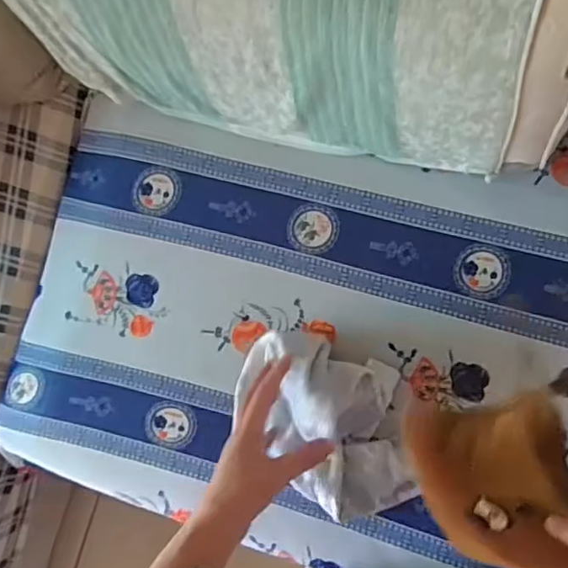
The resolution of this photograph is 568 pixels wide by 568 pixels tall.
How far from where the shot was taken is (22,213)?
3.809 feet

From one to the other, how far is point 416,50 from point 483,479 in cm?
48.2

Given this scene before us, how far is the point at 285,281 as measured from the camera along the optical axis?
96.7 centimetres

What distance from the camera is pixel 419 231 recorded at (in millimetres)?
905

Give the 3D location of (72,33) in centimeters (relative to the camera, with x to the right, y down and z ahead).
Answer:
(-28.7, -34.9, 89.0)

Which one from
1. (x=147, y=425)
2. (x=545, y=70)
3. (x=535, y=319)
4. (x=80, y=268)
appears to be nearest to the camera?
(x=545, y=70)

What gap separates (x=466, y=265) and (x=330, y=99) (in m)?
0.320

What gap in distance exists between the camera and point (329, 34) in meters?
0.714

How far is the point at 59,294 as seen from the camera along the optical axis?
1.119 meters

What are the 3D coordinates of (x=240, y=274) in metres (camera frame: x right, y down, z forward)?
(-0.065, -0.013, 0.988)

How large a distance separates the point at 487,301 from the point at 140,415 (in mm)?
597

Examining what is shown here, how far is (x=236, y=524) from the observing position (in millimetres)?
476

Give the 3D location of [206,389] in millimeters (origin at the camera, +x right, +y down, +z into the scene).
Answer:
(-121, 176, 994)

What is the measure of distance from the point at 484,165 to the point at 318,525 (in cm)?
61.3

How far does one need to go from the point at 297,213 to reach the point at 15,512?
818mm

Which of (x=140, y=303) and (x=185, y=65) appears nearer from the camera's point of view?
(x=185, y=65)

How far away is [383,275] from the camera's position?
0.925 m

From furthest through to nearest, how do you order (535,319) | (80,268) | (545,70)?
(80,268) > (535,319) > (545,70)

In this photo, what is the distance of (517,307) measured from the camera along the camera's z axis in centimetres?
86.4

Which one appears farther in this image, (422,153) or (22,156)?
(22,156)

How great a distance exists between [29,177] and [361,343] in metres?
0.690

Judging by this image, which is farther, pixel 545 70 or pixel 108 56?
pixel 108 56

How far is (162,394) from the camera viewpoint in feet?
3.313
